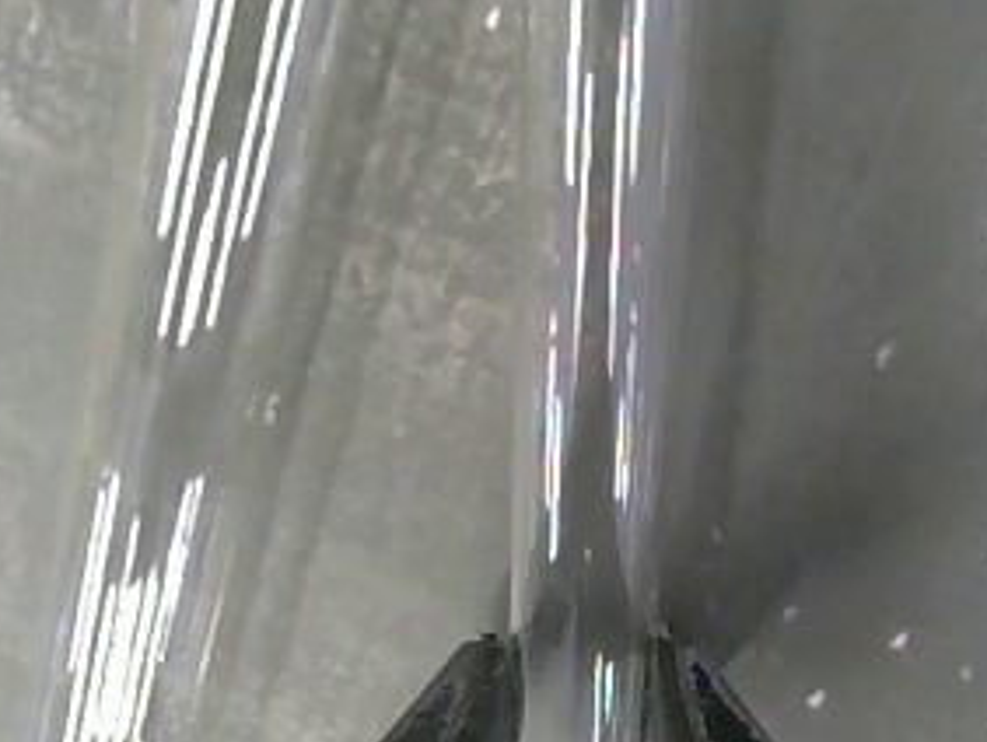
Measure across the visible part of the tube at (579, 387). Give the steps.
Actual size ≈ 1.4 cm
Opposite edges: (520, 384), (663, 392)
Size in pixels = √((663 - 520)² + (392 - 384)²) = 143 px
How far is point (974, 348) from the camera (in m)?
0.127
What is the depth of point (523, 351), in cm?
13.5
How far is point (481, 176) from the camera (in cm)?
12.8
